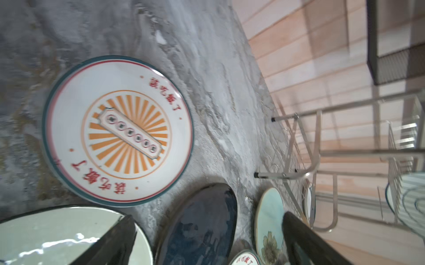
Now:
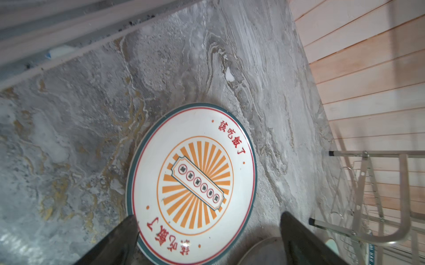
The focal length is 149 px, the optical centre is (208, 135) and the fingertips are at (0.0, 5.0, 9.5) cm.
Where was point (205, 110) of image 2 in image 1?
[131, 64]
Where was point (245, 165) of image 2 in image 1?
[182, 120]
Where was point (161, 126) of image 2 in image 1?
[77, 72]
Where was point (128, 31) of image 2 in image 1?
out of view
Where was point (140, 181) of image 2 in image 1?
[59, 125]
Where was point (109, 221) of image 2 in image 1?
[27, 163]
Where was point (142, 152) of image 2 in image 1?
[56, 95]
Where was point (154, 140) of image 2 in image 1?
[71, 87]
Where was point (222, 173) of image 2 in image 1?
[158, 126]
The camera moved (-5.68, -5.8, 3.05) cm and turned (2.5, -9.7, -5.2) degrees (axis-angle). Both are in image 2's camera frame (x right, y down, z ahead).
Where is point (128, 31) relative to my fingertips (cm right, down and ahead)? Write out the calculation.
In image 1: out of view, so can't triangulate
Depth by eye ~ 15.5 cm
Right of the camera ~ -8.4 cm
Down from the camera ~ -10.1 cm
From the fingertips = (right, down, depth) - fingertips = (-8.4, -10.1, 15.5) - (0.0, 5.0, 9.5) = (-8.4, -15.1, 6.0) cm
Between the fingers? no
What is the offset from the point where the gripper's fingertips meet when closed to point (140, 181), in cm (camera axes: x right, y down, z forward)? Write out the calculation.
In image 1: (59, 125)
Lens distortion: small
With the camera's turn undone = (59, 125) rotated by (-2.5, 9.7, 5.2) degrees = (104, 122)
Parallax in y = 122 - 181 = -59 px
Pixels from centre = 122 - 135 = -13 px
Depth = (focal length * move down - pixels from centre * move ahead) / parallax = (149 * (-5.8) - (-13) * 3.05) / (-59) = (-864.2 - (-39.65)) / (-59) = -824.55 / (-59) = 14.0 cm
Right of the camera ~ -6.4 cm
Down from the camera ~ 4.1 cm
From the fingertips = (right, down, depth) - fingertips = (-6.4, 4.1, 14.0) - (0.0, 5.0, 9.5) = (-6.4, -0.9, 4.5) cm
Between the fingers? no
